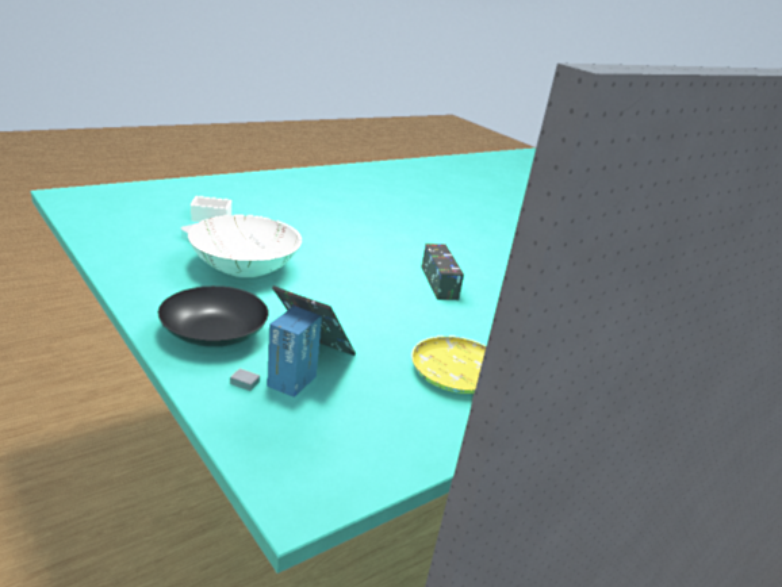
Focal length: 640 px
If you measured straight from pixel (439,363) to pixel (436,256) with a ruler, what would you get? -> 12.3 in.
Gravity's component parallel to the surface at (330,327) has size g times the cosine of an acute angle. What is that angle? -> 38 degrees.
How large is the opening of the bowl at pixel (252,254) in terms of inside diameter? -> 8.1 in.
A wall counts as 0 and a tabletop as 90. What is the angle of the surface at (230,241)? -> 50 degrees.
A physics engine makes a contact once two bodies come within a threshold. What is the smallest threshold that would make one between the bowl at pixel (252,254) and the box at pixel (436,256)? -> 10.2 in.
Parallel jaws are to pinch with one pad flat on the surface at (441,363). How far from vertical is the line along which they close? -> 0 degrees.
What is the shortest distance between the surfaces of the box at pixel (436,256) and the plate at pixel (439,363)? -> 6.5 in.
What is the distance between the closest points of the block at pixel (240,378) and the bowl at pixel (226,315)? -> 1.9 in.
